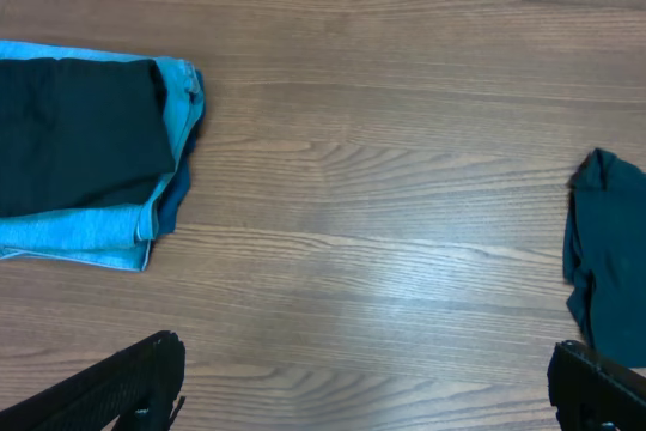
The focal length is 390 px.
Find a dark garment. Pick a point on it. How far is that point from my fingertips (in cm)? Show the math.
Where the fingertips would meet: pixel (366, 353), depth ≈ 9.5 cm
Dark garment: pixel (79, 153), depth ≈ 39.7 cm
Forward = object depth − fingertip depth = 39.7 − 9.5 = 30.2 cm
Right of the fingertips ≈ -29.9 cm
Down from the fingertips ≈ -9.8 cm
Straight-line distance = √(forward² + right² + down²) = √(30.2² + (-29.9)² + (-9.8)²) = 43.6 cm
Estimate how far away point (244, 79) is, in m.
0.541
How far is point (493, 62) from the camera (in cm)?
55.1
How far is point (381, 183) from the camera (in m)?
0.508
